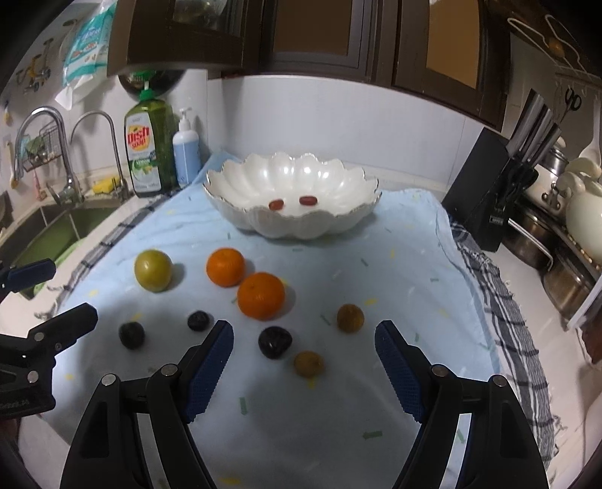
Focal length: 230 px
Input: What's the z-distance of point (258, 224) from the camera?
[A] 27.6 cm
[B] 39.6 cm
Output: A
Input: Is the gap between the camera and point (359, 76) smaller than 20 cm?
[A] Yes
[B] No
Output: B
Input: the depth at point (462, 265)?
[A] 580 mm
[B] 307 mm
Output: B
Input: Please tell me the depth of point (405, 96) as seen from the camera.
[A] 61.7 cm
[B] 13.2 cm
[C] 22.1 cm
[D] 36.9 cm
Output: D
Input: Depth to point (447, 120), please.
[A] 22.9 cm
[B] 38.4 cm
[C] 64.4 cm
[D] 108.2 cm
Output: B
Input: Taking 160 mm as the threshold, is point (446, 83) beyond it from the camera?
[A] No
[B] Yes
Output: B
